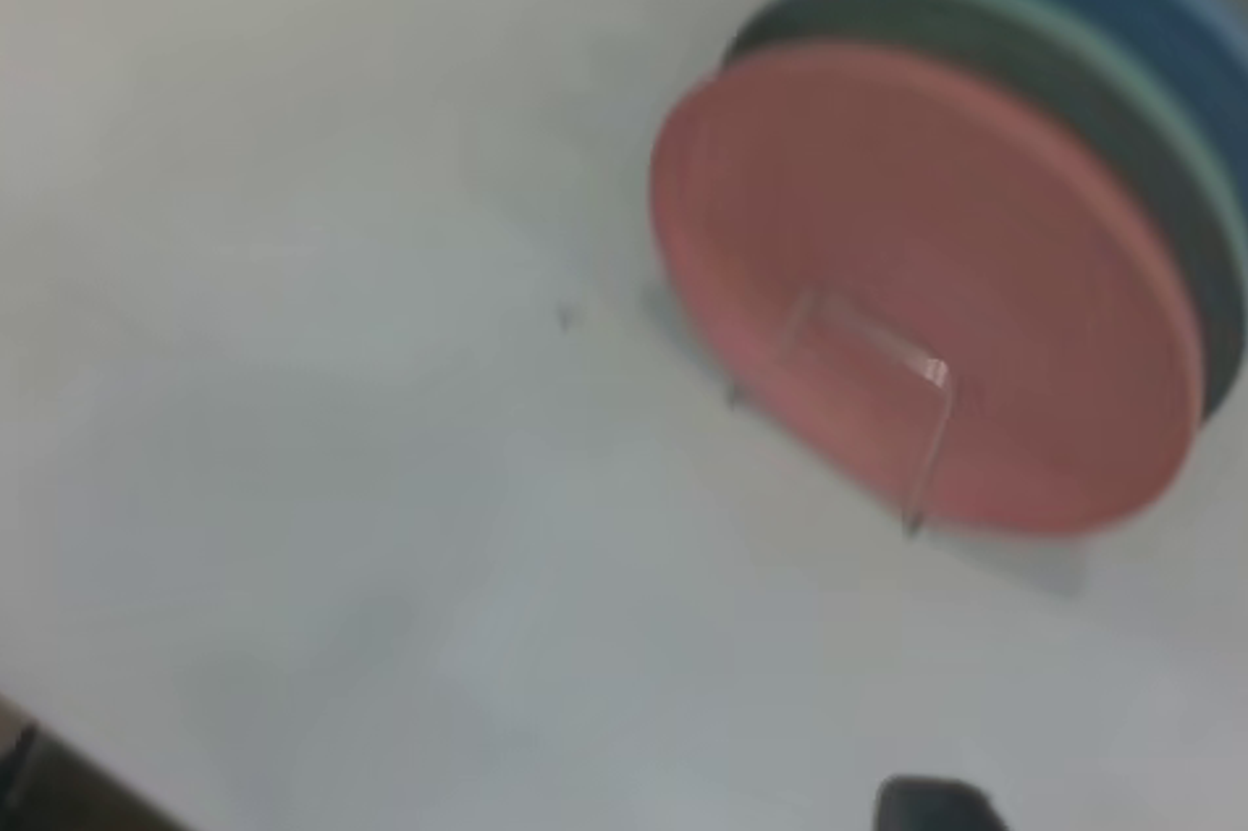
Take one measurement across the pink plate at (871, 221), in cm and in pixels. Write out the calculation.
Real span ≈ 18.8 cm
Edges: (688, 101), (1179, 469)
Span in pixels = √((1179 − 688)² + (469 − 101)²) = 614 px
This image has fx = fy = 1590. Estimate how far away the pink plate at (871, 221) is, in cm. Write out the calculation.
Depth = focal length × real span ÷ span in pixels = 1590 × 18.8 ÷ 614 = 48.7 cm
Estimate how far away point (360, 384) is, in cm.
61.4
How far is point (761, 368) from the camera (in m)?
0.600
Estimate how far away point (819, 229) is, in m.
0.524
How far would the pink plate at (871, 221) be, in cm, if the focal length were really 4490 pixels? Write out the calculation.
Depth = focal length × real span ÷ span in pixels = 4490 × 18.8 ÷ 614 = 137.5 cm
